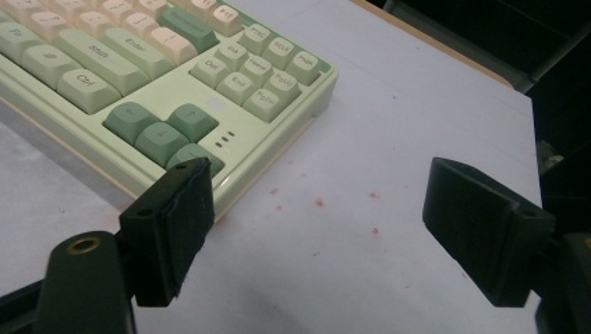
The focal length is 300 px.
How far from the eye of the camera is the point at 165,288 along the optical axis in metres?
0.068

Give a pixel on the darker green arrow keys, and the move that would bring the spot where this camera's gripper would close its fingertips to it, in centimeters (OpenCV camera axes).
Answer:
(160,128), offset (-7.1, -2.4, 2.8)

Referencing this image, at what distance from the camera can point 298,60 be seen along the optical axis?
0.195m

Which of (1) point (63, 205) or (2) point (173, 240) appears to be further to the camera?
(1) point (63, 205)

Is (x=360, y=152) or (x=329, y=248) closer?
(x=329, y=248)

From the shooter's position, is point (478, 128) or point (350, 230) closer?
point (350, 230)

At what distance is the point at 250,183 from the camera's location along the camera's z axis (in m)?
0.163

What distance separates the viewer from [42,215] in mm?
129

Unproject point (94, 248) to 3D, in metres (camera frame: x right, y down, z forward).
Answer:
(-0.042, 0.017, 0.062)

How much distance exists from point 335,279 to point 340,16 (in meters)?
0.320

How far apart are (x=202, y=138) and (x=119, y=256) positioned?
97mm

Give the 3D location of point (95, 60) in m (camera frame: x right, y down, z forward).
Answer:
(-0.102, -0.054, 0.153)

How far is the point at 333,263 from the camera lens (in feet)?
0.514

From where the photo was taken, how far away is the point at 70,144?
144 mm

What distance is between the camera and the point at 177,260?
0.238 ft

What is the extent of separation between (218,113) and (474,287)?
0.177m

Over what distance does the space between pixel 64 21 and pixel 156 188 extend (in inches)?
6.00

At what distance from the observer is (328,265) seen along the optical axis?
0.510ft
